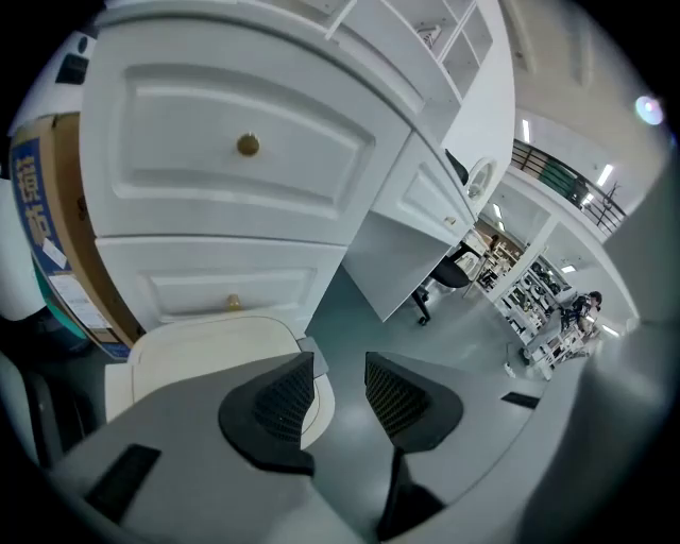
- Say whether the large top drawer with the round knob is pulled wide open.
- no, it is closed
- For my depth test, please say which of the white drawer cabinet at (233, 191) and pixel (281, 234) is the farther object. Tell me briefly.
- Probably pixel (281, 234).
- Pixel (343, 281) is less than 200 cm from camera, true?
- yes
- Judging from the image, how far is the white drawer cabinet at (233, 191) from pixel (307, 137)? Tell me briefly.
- That's roughly 10.1 cm.
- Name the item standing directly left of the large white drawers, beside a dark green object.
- a cardboard box
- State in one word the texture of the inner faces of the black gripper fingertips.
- ridged
